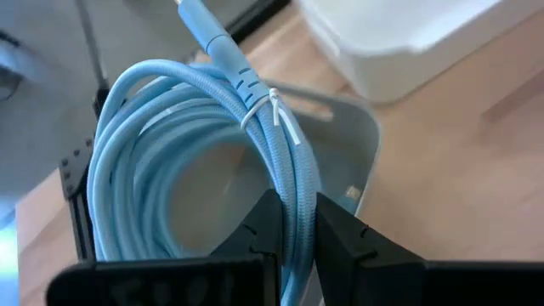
What distance is there between the surface at (521, 205) and the surface at (365, 76)?

13.5 cm

What's the distance from my viewpoint to the surface at (365, 76)?

20.1 cm

What's the range from the camera to the surface at (520, 87)?

20.4 cm

Quick check: how far is the surface at (74, 201) from the surface at (520, 87)?

44.0 cm

